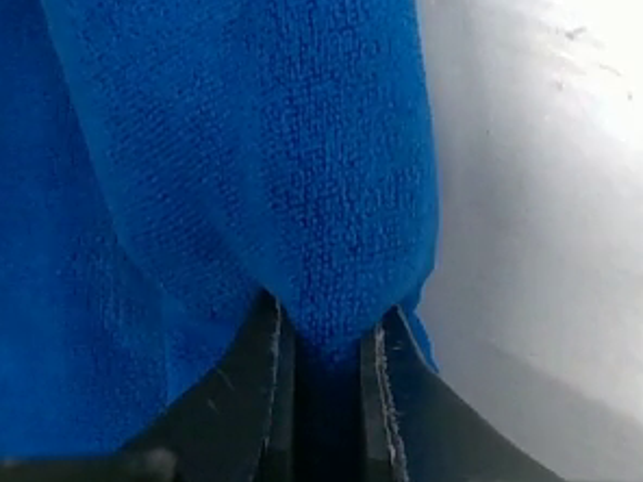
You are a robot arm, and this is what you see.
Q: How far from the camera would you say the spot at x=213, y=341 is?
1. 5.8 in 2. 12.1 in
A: 1
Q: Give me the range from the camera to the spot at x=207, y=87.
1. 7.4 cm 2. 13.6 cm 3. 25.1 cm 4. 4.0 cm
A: 2
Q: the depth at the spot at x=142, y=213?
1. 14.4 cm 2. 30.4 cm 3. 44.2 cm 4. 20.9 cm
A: 1
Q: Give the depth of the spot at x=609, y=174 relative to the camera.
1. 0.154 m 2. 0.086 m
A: 1
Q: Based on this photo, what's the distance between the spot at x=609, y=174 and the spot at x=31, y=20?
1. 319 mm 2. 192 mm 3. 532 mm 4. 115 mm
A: 4
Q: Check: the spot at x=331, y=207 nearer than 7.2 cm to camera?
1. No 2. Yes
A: 1
